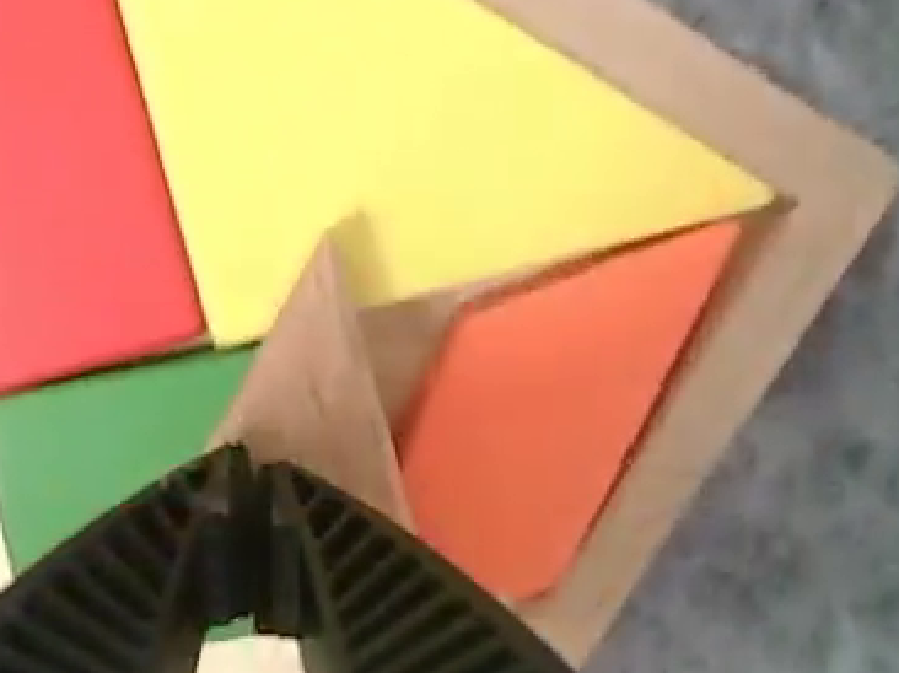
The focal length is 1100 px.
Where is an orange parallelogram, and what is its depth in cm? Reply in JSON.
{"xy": [563, 408], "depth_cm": 13.2}
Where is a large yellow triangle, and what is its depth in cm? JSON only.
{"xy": [342, 87], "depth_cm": 12.4}
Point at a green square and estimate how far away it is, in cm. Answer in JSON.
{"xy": [99, 467], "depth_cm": 13.1}
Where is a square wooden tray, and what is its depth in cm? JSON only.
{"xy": [814, 217], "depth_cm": 13.0}
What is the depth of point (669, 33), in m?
0.126
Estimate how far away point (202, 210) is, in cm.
12.6
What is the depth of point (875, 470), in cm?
14.3
